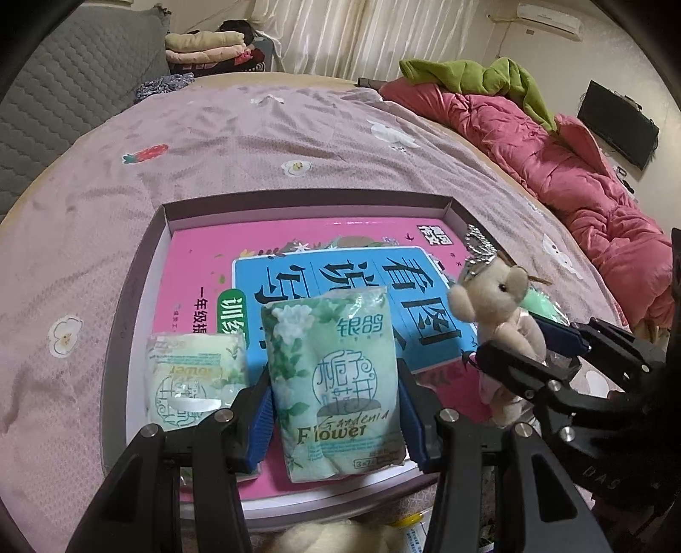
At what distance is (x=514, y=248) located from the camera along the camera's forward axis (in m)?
0.278

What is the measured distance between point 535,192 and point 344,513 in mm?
821

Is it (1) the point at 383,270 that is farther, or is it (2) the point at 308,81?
(2) the point at 308,81

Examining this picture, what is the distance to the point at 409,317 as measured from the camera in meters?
0.177

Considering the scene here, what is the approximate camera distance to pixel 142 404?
10.3 cm

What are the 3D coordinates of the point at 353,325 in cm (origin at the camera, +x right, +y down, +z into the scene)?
(0.6, 1.0, 9.5)

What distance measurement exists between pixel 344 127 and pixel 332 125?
0.024 m

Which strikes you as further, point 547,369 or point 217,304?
point 217,304

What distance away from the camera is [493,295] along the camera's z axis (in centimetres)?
11.6

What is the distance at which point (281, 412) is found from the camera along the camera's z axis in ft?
0.300

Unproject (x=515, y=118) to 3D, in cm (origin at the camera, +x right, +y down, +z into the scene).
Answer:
(60.6, -61.4, 57.5)

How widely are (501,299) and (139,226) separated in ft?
0.937

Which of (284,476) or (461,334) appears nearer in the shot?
(284,476)

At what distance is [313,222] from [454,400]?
0.605 feet

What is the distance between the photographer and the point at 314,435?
90 millimetres

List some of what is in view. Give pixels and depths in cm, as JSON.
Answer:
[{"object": "tissue pack", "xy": [334, 383], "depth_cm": 9.1}, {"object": "shallow box", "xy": [164, 238], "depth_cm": 17.8}]

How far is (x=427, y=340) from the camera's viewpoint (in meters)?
0.167

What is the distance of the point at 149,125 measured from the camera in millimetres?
320
